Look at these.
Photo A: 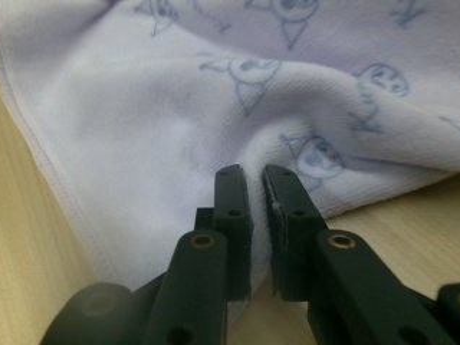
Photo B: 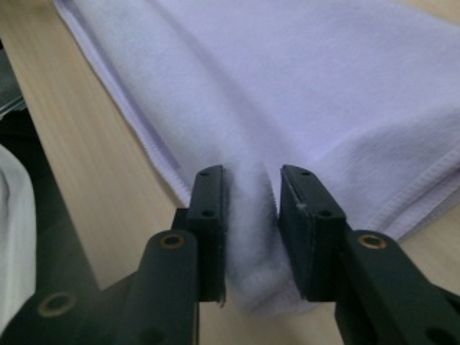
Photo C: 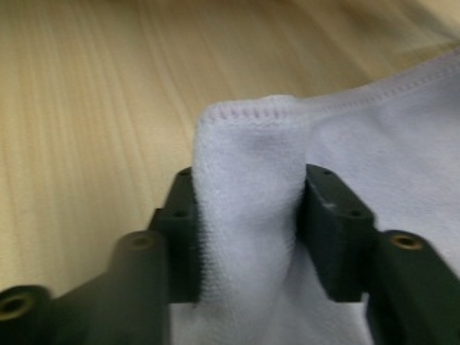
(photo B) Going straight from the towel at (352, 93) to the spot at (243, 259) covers 4.8 inches.
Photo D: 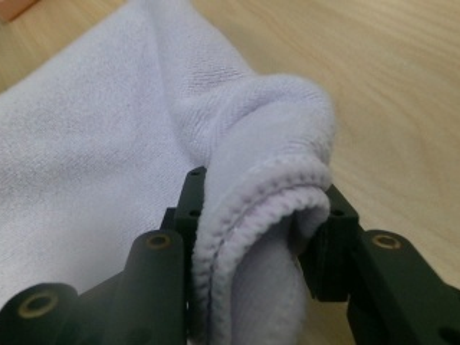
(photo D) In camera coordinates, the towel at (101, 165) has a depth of 6.4 inches.
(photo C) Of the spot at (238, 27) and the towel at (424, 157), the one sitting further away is the spot at (238, 27).
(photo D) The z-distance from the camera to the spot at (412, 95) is 5.3 inches.
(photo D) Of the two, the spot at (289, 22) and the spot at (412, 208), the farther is the spot at (289, 22).
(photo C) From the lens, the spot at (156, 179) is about 4.7 inches away.
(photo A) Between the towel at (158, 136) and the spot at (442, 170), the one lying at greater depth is the towel at (158, 136).
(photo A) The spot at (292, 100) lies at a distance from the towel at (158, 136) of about 2.3 inches.
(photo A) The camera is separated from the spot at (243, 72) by 4.9 inches.
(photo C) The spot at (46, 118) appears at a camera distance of 5.1 inches.
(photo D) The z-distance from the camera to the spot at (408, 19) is 6.0 inches.
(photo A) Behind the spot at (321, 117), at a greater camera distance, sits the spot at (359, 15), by 0.9 inches.
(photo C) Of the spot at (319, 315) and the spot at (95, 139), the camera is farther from the spot at (95, 139).
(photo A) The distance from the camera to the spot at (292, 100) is 4.6 inches.
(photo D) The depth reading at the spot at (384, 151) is 5.0 inches.
